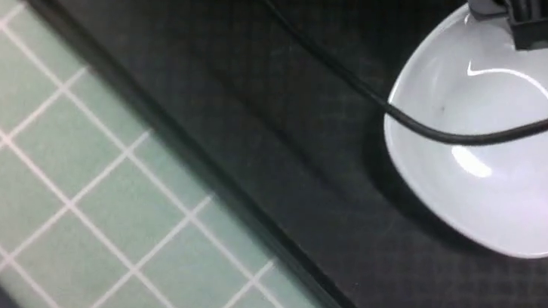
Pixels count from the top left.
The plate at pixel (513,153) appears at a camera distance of 0.37 metres.
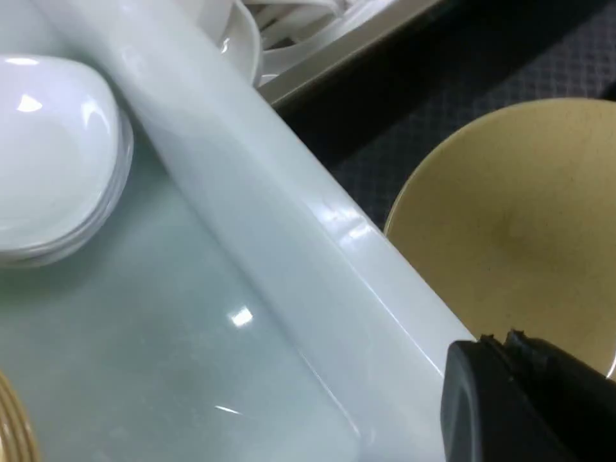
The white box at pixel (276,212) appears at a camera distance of 0.25 metres.
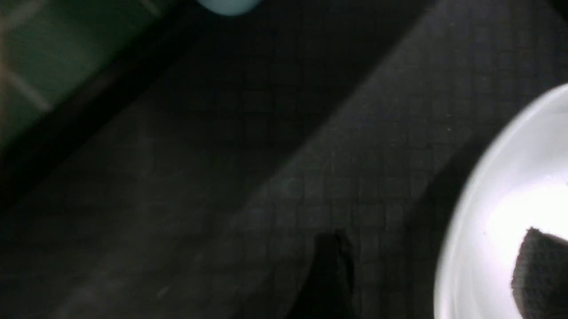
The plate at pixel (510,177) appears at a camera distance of 0.15 metres.
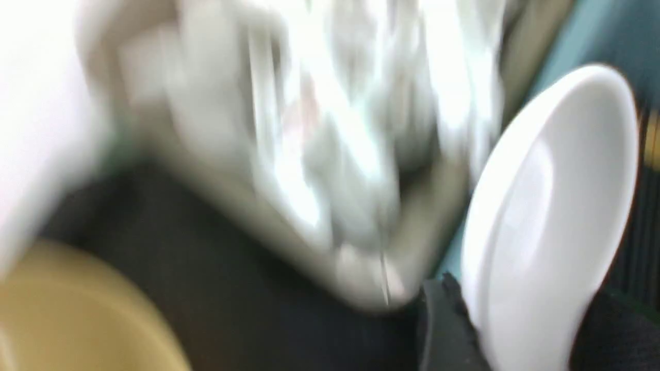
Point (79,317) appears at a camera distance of 0.26 metres.
